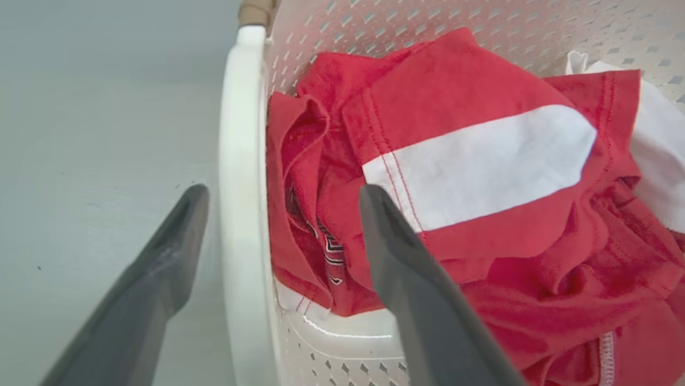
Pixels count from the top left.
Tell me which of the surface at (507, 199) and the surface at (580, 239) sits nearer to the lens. surface at (507, 199)
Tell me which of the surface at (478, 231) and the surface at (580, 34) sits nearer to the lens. surface at (478, 231)
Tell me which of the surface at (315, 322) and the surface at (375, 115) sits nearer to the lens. surface at (375, 115)
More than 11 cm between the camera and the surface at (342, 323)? yes
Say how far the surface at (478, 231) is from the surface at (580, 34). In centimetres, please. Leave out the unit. 15.0
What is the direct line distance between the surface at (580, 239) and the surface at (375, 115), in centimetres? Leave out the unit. 11.4
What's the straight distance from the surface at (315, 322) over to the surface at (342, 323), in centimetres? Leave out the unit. 1.7
